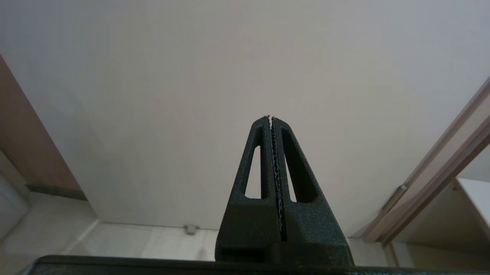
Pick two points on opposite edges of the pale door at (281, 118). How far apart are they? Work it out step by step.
True span: about 92.4 cm
Endpoints: (40, 118), (454, 118)
Span in the image = 454 - 40 = 414 px
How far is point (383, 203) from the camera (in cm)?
74.7
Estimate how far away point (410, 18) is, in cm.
38.4
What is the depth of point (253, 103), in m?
0.520
